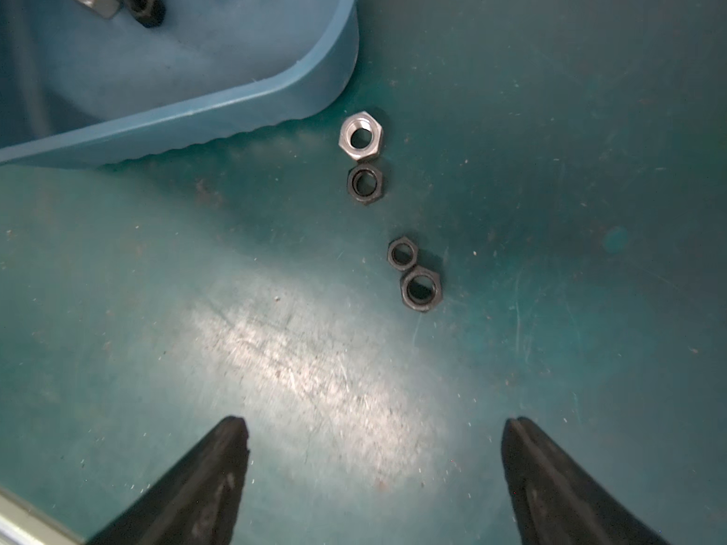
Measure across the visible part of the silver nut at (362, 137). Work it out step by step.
Real size: about 2.7 cm
Opposite edges: (344, 121), (379, 153)
Size in pixels = sqrt((379 - 344)^2 + (153 - 121)^2) = 47 px
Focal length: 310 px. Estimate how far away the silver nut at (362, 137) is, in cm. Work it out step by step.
Depth = focal length * real size / size in pixels = 310 * 2.7 / 47 = 17.8 cm
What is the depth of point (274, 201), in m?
0.203
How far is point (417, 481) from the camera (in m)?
0.200
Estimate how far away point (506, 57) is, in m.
0.184
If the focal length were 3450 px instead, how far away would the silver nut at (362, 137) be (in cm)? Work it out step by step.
Depth = focal length * real size / size in pixels = 3450 * 2.7 / 47 = 198.2 cm
